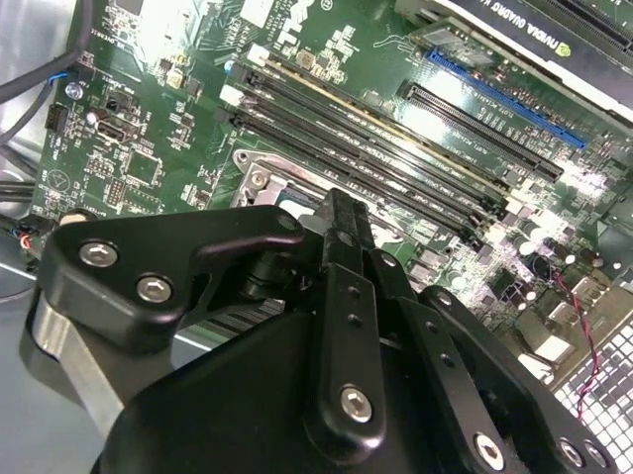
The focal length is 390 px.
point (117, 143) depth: 205 millimetres
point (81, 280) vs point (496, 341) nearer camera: point (81, 280)
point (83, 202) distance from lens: 219 millimetres
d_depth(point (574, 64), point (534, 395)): 32 millimetres
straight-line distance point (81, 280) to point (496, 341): 101 millimetres
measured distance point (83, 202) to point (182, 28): 111 millimetres
